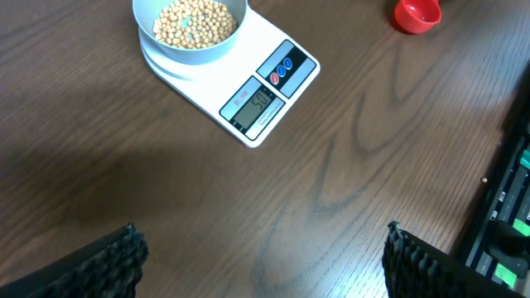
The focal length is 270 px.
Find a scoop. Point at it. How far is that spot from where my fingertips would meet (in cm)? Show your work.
Where the fingertips would meet: pixel (264, 244), depth ~ 9.5 cm
Scoop: pixel (418, 21), depth ~ 38.5 cm
Forward = object depth - fingertip depth = 38.5 - 9.5 = 29.0 cm
Right of the fingertips ~ 22.0 cm
Down from the fingertips ~ -21.7 cm
Total distance = sqrt(forward**2 + right**2 + down**2) = sqrt(29.0**2 + 22.0**2 + (-21.7)**2) = 42.4 cm
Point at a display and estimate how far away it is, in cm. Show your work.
Position in the image: (257, 104)
Opposite edges: (240, 123), (265, 94)
Size in pixels = sqrt((265 - 240)**2 + (123 - 94)**2) = 38 px
Actual size ~ 4.9 cm
Depth = focal length * actual size / size in pixels = 270 * 4.9 / 38 = 34.8 cm
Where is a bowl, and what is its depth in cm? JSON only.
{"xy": [175, 54], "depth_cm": 29.0}
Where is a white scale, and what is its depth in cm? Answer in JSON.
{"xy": [228, 86], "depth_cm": 33.1}
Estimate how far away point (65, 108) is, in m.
0.32
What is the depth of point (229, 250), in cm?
30.1
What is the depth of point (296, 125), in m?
0.35
